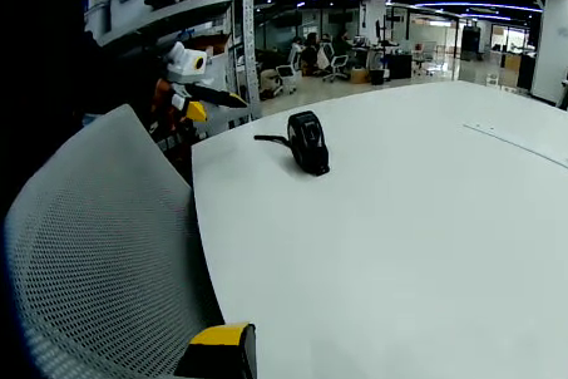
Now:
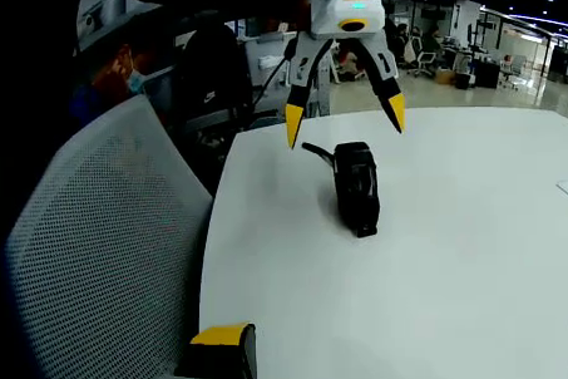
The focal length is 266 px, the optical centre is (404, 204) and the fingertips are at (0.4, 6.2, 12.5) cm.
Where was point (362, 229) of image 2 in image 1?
[319, 170]
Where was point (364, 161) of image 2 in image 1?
[312, 120]
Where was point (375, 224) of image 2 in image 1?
[327, 163]
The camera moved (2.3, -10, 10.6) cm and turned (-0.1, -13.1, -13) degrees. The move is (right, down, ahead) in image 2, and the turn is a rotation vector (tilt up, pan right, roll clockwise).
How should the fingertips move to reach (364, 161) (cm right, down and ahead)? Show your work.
In image 1: (312, 120)
Lens distortion: too large to triangulate
Depth ≈ 29.5 cm
Right of the camera = (x - centre x) × depth / focal length = (364 - 404) × 29.5 / 266 = -4.4 cm
Down from the camera = (y - centre y) × depth / focal length = (161 - 204) × 29.5 / 266 = -4.8 cm
From the fingertips = (right, down, depth) - fingertips = (-4.4, -4.8, 29.5) - (0.4, 6.2, 12.5) = (-4.8, -11.0, 17.0) cm
Between the fingers? no
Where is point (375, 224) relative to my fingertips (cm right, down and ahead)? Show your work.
In image 1: (327, 163)
Lens distortion: small
With the camera's turn undone = (327, 163) rotated by (0.1, 13.1, 13) degrees = (400, 155)
Parallax in y = 155 - 224 = -69 px
Pixels from centre = 155 - 204 = -49 px
Depth = (focal length × move down - pixels from centre × move ahead) / parallax = (266 × (-10) - (-49) × 10.6) / (-69) = (-2660 - (-519.4)) / (-69) = -2140.6 / (-69) = 31.0 cm
Right of the camera = (x - centre x) × depth / focal length = (375 - 404) × 31.0 / 266 = -3.4 cm
Down from the camera = (y - centre y) × depth / focal length = (224 - 204) × 31.0 / 266 = 2.3 cm
From the fingertips = (right, down, depth) - fingertips = (-3.4, 2.3, 31.0) - (0.4, 6.2, 12.5) = (-3.8, -3.9, 18.5) cm
Between the fingers? no
